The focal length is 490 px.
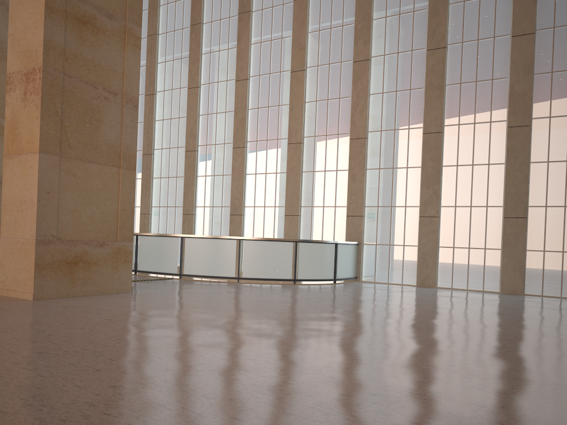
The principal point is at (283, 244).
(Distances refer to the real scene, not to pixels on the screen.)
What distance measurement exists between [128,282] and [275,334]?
703 centimetres

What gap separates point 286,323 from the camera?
9857mm

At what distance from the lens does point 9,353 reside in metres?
6.49

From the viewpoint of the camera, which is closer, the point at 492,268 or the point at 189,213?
the point at 492,268

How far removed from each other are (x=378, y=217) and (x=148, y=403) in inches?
708

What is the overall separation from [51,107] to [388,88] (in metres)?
14.5

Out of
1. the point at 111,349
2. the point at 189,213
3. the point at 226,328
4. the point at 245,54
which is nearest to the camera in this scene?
the point at 111,349

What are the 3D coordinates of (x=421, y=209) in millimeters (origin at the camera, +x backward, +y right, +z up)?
(-20584, 5804, 1478)

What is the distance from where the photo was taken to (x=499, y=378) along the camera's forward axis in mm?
6267

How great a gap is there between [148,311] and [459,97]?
15.7 meters

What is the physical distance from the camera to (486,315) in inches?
484

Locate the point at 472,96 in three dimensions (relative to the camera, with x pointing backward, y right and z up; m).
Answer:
(-19.78, 7.63, 6.00)

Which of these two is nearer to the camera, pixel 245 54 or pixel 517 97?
pixel 517 97

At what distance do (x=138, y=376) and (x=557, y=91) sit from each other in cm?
1877

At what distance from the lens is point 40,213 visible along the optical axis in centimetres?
1173

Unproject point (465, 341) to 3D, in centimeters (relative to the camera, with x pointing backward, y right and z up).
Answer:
(-875, 325, -173)

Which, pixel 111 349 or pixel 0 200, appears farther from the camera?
pixel 0 200

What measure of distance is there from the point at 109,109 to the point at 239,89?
13.1 metres

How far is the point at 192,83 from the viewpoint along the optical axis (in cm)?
2707

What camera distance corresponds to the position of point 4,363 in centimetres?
600

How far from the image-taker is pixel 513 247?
1880 cm

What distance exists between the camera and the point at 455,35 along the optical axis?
20146 mm

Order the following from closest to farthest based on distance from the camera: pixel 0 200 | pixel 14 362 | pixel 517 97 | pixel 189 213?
pixel 14 362 < pixel 0 200 < pixel 517 97 < pixel 189 213
